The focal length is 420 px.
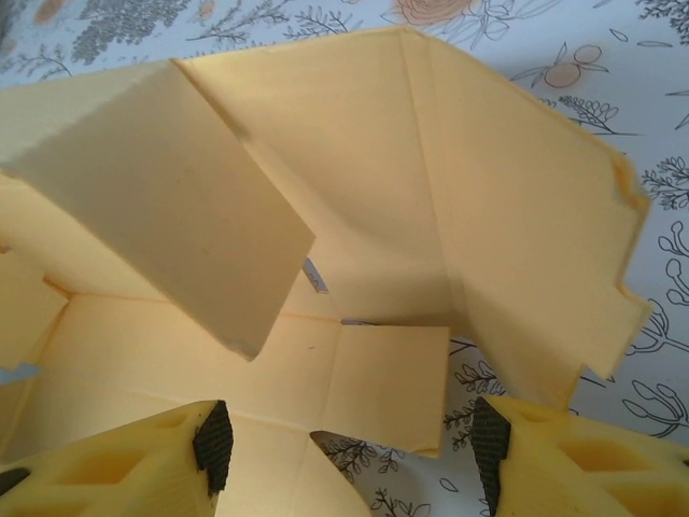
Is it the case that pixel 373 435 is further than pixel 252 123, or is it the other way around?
pixel 373 435

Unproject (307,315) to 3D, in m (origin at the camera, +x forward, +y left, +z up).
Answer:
(0.153, 0.015, -0.021)

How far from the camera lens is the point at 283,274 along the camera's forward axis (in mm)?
94

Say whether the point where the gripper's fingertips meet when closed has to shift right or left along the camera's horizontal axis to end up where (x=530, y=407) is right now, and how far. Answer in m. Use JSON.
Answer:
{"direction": "right", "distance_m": 0.035}

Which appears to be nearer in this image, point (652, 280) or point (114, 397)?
point (652, 280)

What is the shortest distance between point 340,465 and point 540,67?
16.0 centimetres

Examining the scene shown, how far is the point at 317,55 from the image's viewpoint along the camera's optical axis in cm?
6.7

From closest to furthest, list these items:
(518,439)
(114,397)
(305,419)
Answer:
(518,439), (305,419), (114,397)

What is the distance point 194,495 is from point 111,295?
0.14 metres

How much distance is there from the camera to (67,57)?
0.32 metres

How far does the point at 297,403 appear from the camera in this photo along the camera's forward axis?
0.14m

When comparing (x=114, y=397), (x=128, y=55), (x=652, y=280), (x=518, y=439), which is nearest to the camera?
(x=518, y=439)

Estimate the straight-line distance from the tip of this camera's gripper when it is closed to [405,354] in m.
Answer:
0.04

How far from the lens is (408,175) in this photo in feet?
0.27

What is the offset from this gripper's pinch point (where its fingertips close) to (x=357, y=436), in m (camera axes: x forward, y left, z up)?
(0.039, -0.002, -0.021)

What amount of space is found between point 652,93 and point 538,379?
4.14 inches

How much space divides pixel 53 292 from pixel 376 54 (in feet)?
0.65

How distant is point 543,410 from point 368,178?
0.06 meters

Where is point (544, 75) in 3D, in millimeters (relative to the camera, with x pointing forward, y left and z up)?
(154, -73, 67)

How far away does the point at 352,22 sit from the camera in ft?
0.67

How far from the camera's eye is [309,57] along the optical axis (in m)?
0.07

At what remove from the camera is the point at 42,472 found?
62 mm

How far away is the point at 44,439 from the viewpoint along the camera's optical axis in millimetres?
181

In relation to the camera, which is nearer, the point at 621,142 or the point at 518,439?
the point at 518,439

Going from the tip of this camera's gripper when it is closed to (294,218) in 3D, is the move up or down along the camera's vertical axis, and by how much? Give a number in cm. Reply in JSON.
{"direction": "up", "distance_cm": 4.5}

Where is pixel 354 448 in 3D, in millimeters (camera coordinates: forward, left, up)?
(139, -2, -63)

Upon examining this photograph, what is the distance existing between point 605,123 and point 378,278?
0.10 m
